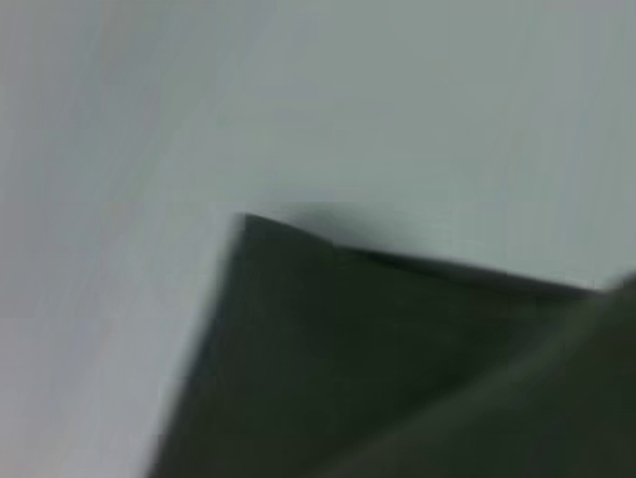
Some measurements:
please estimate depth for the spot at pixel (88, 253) 0.425 metres.
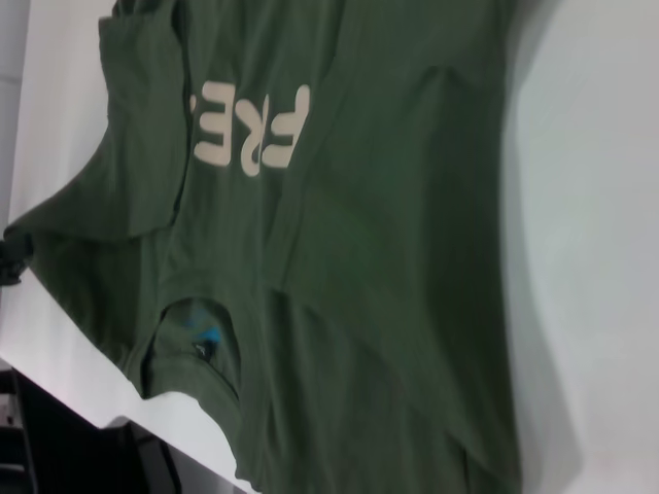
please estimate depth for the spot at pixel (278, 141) 0.379 metres.
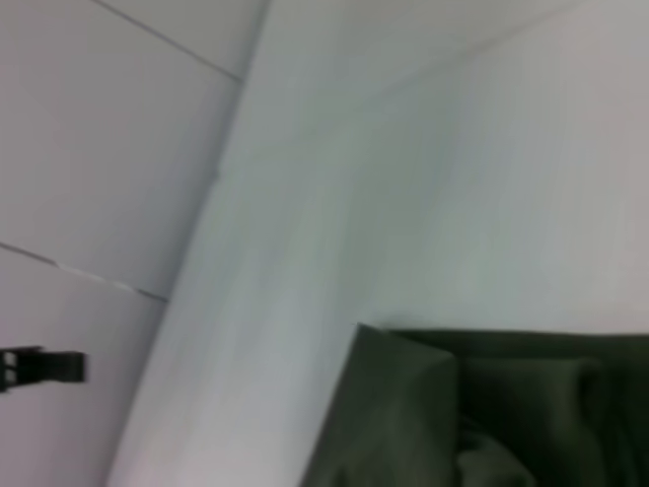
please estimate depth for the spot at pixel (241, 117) 0.992 metres.
